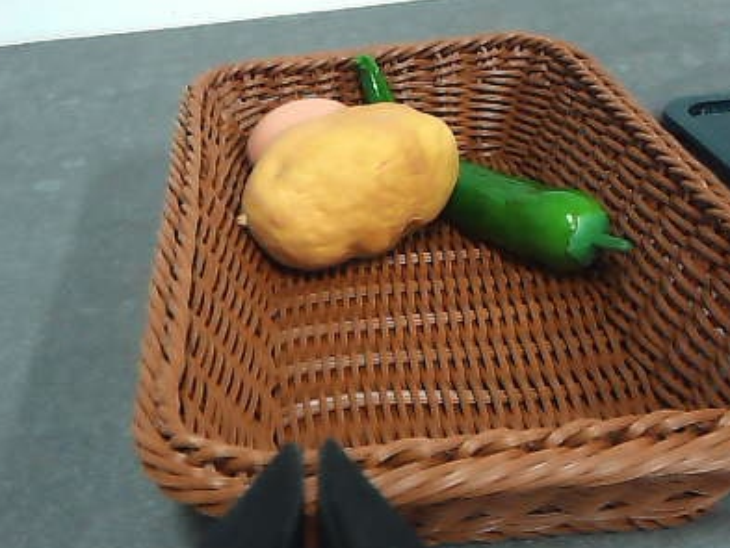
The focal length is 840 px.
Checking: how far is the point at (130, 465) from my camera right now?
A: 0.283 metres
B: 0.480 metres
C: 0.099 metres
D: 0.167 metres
A
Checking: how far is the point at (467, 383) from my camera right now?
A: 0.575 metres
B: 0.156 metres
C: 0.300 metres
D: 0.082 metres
C
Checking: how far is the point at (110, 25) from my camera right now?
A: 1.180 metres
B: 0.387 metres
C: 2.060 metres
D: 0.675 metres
D
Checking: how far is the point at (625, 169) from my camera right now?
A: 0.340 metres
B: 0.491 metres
A
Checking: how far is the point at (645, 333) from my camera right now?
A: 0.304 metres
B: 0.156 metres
A
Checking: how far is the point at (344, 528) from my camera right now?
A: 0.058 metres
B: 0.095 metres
B
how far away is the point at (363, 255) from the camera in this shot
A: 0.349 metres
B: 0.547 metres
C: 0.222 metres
A
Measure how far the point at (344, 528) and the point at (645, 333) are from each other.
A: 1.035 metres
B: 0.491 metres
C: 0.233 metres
C
